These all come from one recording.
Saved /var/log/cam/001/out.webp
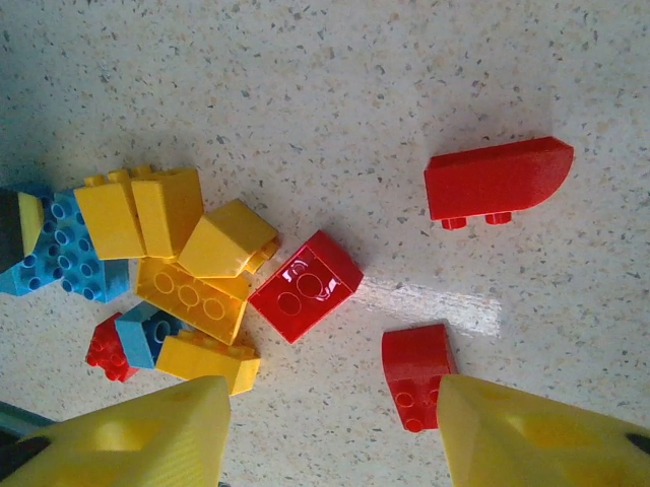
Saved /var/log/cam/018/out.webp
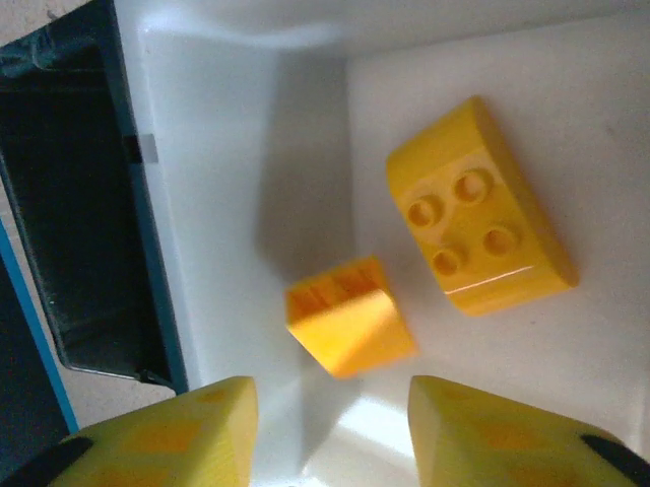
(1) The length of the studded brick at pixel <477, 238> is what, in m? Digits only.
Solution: 0.057
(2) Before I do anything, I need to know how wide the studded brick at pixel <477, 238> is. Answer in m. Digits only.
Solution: 0.036
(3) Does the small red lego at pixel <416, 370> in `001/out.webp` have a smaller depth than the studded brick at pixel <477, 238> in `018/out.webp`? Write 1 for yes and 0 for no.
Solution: 0
